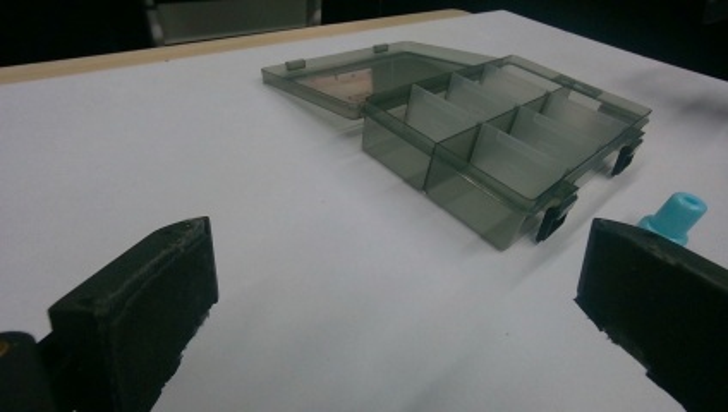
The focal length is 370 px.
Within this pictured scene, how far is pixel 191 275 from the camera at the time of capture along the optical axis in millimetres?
74

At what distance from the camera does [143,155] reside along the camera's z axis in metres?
0.256

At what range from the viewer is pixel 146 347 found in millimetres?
62

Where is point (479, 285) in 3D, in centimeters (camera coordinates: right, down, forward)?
(6.2, 4.3, 20.0)

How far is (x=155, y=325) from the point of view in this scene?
6.4cm

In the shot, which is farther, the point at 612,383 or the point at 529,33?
the point at 529,33

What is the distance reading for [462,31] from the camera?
552mm

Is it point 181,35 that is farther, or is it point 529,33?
point 181,35

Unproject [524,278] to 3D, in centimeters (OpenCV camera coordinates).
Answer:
(9.0, 4.1, 20.8)

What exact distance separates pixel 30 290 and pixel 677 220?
0.341 meters

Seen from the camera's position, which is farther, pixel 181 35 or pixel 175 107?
pixel 181 35

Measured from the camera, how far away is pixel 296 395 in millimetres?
151

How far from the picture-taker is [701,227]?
0.847 ft

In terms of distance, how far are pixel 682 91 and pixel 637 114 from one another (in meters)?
0.245

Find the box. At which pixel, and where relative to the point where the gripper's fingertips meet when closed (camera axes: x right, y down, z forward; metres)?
(505, 146), offset (0.081, -0.046, 0.126)

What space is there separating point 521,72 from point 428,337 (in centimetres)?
28.8

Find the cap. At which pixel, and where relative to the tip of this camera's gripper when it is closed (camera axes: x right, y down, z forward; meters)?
(675,215), offset (0.170, -0.002, 0.100)

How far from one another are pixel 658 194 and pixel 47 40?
4.988 ft

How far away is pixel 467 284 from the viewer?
0.659ft
